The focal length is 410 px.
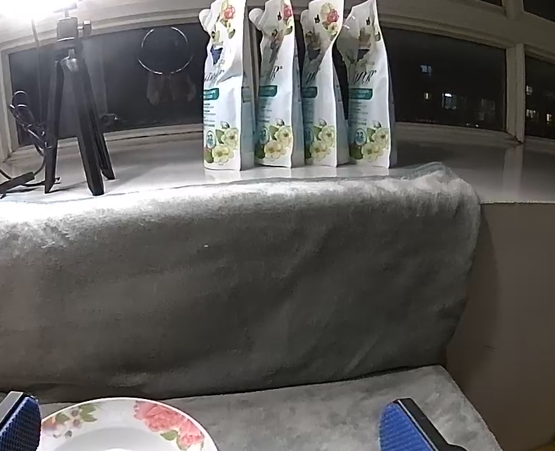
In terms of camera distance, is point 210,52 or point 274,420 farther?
point 210,52

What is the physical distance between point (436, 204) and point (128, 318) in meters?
0.299

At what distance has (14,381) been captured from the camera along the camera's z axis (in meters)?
0.337

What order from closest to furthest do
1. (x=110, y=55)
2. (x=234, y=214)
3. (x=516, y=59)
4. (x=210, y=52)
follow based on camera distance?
1. (x=234, y=214)
2. (x=210, y=52)
3. (x=110, y=55)
4. (x=516, y=59)

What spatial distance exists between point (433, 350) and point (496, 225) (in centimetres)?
14.7

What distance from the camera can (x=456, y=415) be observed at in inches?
13.09

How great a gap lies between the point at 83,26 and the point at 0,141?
0.769m

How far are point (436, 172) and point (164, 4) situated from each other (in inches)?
33.71

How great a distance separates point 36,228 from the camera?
308 millimetres

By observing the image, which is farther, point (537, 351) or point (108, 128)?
point (108, 128)

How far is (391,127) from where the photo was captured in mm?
508

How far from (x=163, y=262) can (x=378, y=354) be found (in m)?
0.231

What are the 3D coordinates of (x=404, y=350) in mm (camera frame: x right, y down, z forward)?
(135, 123, 398)

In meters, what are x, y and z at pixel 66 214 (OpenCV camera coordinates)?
(-0.179, -0.014, 0.319)

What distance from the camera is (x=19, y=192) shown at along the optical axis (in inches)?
17.25

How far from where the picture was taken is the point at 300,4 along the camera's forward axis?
0.991 meters

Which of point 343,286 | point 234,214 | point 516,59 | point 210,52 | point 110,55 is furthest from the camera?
point 516,59

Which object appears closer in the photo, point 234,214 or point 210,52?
point 234,214

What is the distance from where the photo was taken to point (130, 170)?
0.529m

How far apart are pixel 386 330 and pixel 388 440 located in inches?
11.80

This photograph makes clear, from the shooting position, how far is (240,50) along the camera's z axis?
0.449 m

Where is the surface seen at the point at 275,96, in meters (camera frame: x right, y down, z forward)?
(0.001, -0.161, 0.497)

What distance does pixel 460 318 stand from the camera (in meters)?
0.403
